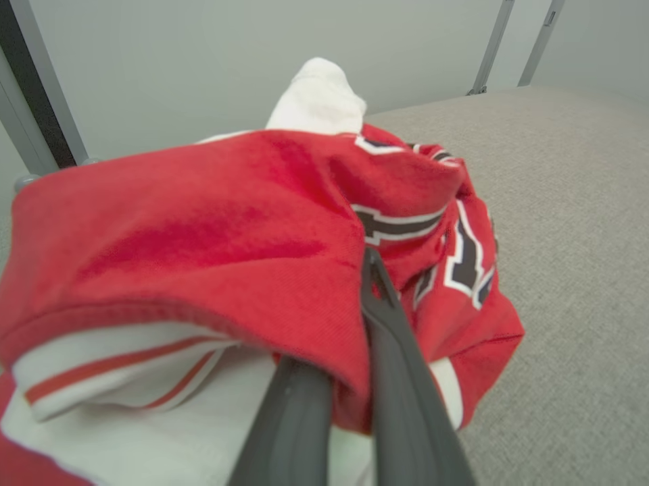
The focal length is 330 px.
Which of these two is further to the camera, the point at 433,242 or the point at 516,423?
the point at 516,423

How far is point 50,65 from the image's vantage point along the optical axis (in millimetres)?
414

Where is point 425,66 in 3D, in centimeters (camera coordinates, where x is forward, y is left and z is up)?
(80.6, -25.3, 44.7)

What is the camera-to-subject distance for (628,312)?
7.55 inches

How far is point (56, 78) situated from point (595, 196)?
627 millimetres

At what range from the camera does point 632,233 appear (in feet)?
0.82

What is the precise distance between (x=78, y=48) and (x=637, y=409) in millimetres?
630

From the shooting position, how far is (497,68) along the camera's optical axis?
939mm

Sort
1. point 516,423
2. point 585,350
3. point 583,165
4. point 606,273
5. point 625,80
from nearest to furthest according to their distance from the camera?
point 516,423, point 585,350, point 606,273, point 583,165, point 625,80

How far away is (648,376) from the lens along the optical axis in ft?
0.53

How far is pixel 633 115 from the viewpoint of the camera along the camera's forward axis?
47.9 centimetres

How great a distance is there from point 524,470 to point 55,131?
60.9 cm

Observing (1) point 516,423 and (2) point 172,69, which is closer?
(1) point 516,423

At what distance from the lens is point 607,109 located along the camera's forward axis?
1.612 ft

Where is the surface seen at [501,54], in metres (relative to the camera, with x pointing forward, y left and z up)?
(0.908, -0.516, 0.556)

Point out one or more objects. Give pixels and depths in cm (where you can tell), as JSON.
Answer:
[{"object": "seat", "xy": [601, 236], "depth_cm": 24.3}, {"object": "red clothing", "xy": [195, 236]}]

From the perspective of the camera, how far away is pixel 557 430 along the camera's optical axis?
144 mm

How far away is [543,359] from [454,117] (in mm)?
342
